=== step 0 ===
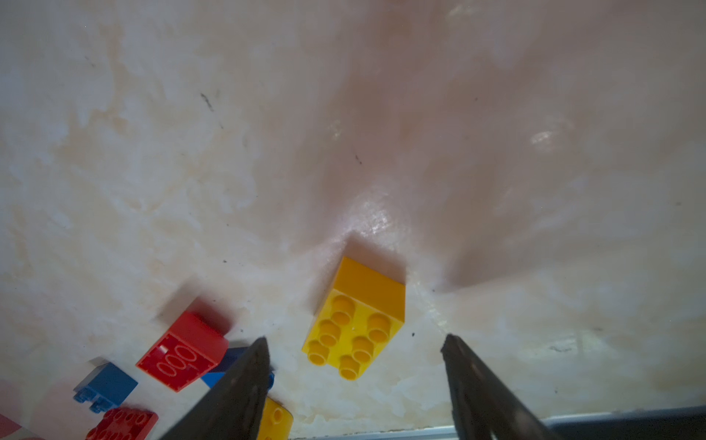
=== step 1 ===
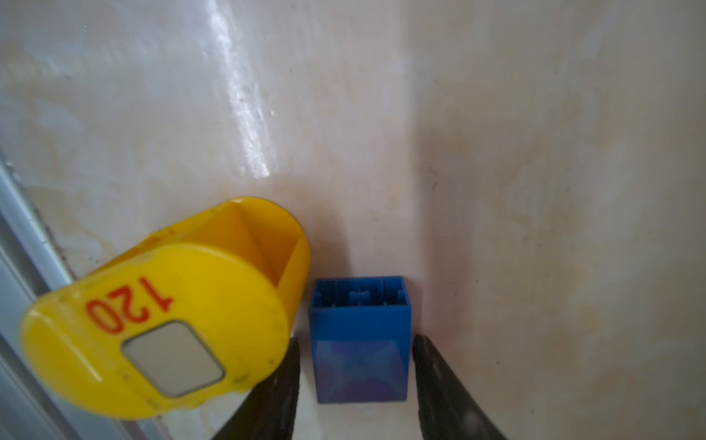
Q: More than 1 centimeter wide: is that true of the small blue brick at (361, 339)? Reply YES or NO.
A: YES.
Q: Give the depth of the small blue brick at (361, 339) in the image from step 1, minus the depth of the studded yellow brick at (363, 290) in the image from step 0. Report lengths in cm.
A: -2.4 centimeters.
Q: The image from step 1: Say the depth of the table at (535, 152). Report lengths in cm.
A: Approximately 7.5 centimeters.
